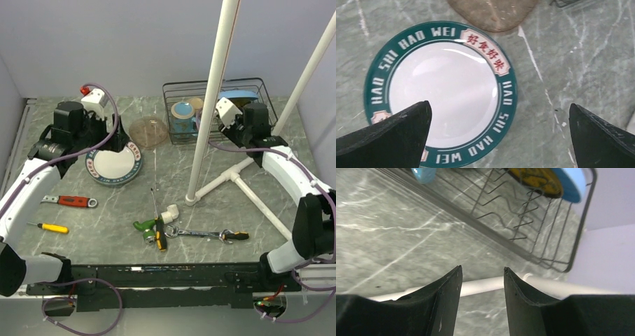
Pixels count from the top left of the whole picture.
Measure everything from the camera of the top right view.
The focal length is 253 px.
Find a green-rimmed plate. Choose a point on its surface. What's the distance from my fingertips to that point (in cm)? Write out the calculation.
Where the fingertips would meet: at (499, 108), depth ~ 14.9 cm
Green-rimmed plate: at (441, 93), depth ~ 35.3 cm
Forward = object depth - fingertip depth = 35.3 - 14.9 = 20.4 cm
Right of the fingertips ~ -9.0 cm
Down from the fingertips ~ 0.3 cm
Total distance = sqrt(forward**2 + right**2 + down**2) = sqrt(20.4**2 + (-9.0)**2 + 0.3**2) = 22.3 cm
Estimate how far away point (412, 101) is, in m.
0.342
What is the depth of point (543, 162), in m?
0.383
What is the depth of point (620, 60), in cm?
44.2
